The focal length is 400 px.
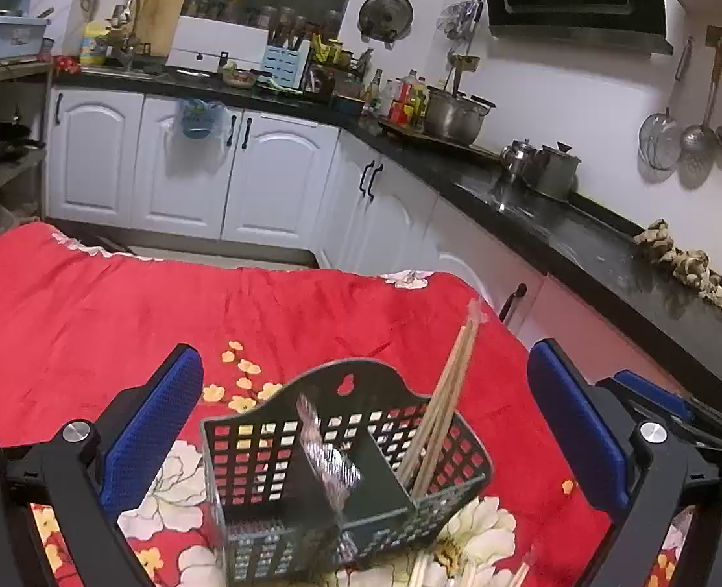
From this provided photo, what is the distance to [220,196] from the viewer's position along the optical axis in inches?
62.61

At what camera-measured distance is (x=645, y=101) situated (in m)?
0.865

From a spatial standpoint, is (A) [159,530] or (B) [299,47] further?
(B) [299,47]

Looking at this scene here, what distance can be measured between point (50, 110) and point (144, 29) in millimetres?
707

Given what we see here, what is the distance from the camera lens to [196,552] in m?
0.232

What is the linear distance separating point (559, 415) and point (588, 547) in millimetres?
356

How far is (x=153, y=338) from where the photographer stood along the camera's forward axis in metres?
0.404

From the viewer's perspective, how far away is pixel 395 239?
1.124 meters

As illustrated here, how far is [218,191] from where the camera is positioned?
157.3 centimetres

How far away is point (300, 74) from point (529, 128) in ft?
4.003

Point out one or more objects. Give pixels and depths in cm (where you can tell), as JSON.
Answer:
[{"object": "red flowered cloth", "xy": [114, 321], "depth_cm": 40.1}, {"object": "dark slotted utensil basket", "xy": [296, 477], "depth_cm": 24.7}, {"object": "black counter", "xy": [588, 243]}]

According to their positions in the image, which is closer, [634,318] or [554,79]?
[634,318]

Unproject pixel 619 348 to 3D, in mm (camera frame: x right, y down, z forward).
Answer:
(362, 89, 478)

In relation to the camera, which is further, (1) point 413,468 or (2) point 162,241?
(2) point 162,241

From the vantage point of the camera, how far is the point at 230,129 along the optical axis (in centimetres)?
143.8

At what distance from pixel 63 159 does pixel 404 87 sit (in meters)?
1.586

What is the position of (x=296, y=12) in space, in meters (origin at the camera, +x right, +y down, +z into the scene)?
(-0.355, -1.510, 1.764)

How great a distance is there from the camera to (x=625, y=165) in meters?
0.966
